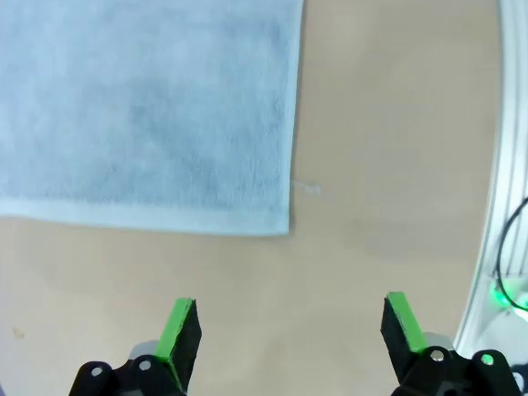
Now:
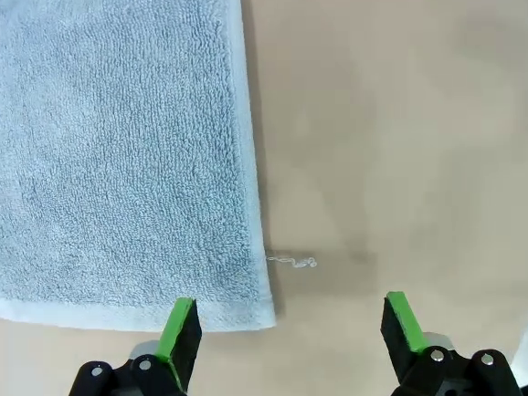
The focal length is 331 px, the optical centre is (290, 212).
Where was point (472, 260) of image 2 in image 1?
[421, 209]
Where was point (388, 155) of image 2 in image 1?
[368, 130]
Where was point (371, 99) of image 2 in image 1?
[361, 97]
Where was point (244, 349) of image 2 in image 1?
[262, 254]
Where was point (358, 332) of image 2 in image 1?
[342, 250]
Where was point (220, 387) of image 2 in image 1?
[236, 291]
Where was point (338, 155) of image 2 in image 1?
[340, 125]
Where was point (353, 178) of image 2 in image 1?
[347, 140]
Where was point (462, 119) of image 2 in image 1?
[414, 115]
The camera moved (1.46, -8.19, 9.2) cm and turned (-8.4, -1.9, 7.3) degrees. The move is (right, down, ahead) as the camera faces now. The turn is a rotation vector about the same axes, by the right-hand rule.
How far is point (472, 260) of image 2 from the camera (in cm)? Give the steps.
In image 1: (421, 209)
Lens distortion: too large to triangulate
Depth by eye ≈ 16.2 cm
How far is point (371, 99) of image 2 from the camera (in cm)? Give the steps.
In image 1: (361, 97)
Lens distortion: too large to triangulate
Depth by eye ≈ 13.2 cm
